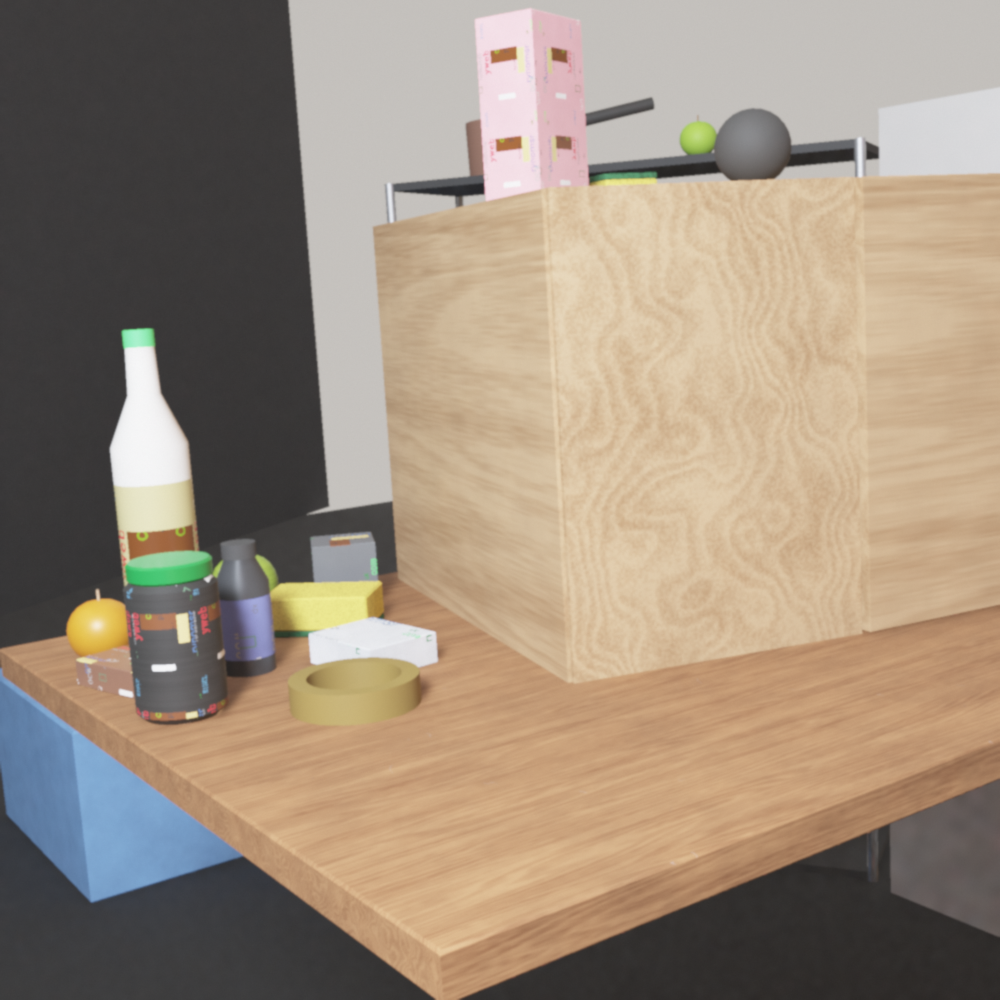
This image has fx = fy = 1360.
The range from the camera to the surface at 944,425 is 1.21 m.
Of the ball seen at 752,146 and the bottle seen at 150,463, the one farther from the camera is the bottle.
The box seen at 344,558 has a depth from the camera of 1.41 m.
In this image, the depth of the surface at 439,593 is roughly 1.41 m.
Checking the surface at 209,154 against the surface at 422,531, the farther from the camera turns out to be the surface at 209,154.
